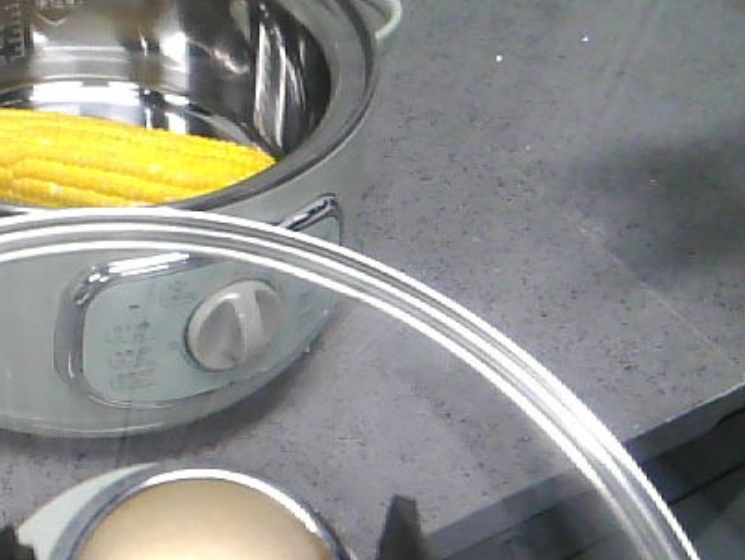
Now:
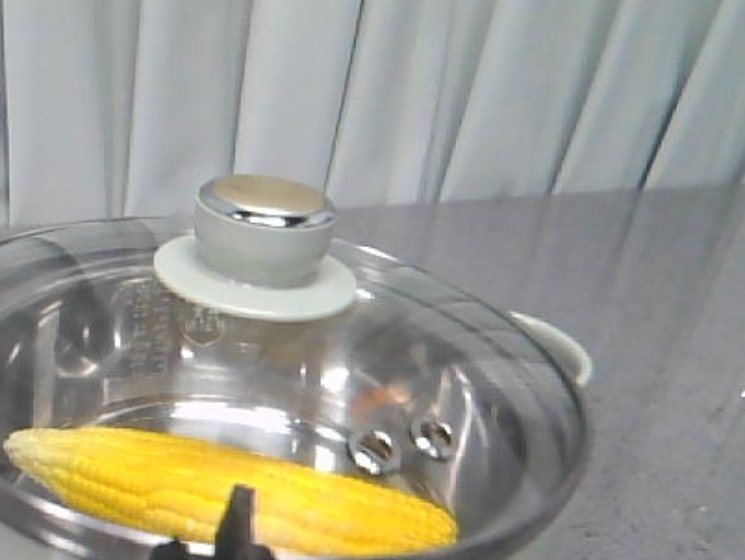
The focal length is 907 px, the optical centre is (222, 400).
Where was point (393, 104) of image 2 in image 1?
out of view
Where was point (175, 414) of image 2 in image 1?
[34, 97]
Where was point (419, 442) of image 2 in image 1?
[250, 98]
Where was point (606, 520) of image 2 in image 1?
[442, 165]
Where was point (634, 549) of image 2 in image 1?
[462, 188]
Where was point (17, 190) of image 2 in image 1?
out of view
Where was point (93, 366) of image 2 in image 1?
out of view
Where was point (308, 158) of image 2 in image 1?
out of view
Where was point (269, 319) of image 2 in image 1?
out of view
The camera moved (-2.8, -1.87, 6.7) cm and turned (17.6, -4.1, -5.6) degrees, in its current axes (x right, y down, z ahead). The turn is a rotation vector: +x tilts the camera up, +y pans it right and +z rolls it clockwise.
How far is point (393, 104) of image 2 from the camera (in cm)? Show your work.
Same point in image 1: out of view, so can't triangulate
Depth by eye ≈ 81.5 cm
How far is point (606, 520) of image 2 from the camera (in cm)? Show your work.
Same point in image 1: (442, 165)
Lens distortion: small
With the camera's turn undone = (442, 165) rotated by (-17.6, 4.1, 5.6) degrees = (514, 472)
Shift in x = 514 - 606 = -92 px
Pixels from centre = 514 - 222 = 292 px
Depth = (focal length · move right - pixels from centre · move ahead) / shift = (907 · (-2.8) - 292 · 6.7) / (-92) = (-2539.6 - 1956.4) / (-92) = -4496 / (-92) = 48.9 cm
